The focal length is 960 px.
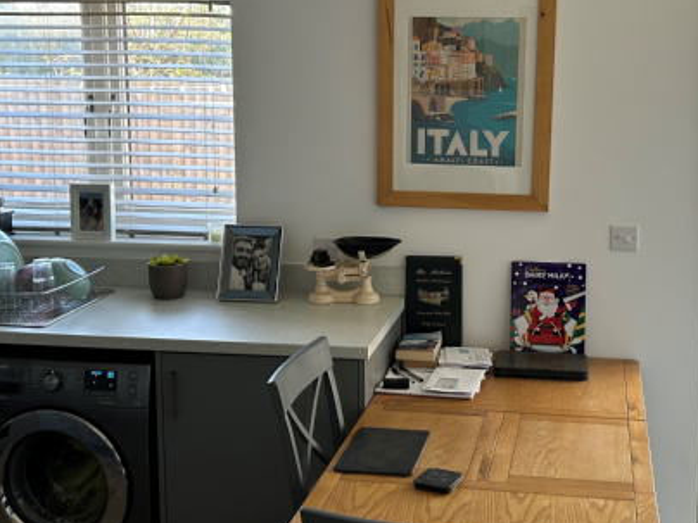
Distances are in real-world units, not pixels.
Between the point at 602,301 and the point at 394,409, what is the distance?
3.00 ft

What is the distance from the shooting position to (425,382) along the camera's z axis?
9.76ft

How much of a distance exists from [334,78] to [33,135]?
1223 millimetres

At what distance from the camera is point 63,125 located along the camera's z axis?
370 centimetres

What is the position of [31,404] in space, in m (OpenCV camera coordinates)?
(-0.94, 0.42, 2.98)

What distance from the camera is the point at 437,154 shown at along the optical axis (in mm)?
3275

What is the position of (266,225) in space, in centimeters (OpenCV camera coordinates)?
(-29, -13, 348)

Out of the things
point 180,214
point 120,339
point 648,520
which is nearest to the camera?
point 648,520

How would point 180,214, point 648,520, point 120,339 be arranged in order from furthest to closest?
1. point 180,214
2. point 120,339
3. point 648,520

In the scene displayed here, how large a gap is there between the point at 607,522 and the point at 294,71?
6.32 feet

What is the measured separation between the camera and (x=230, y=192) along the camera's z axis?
3.60 metres

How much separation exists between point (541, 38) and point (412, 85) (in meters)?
0.46

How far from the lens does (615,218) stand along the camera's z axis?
126 inches

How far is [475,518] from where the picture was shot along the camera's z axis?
210 cm

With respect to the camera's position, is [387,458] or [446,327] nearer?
[387,458]

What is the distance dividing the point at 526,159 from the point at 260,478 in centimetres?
134

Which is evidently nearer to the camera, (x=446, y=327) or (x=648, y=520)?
(x=648, y=520)

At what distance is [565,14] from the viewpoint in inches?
122

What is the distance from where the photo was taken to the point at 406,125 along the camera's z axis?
328 cm

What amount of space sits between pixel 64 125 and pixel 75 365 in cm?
114

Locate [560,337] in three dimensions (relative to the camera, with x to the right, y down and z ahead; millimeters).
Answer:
(729, 261, 3285)

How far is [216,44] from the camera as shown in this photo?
3.50 meters
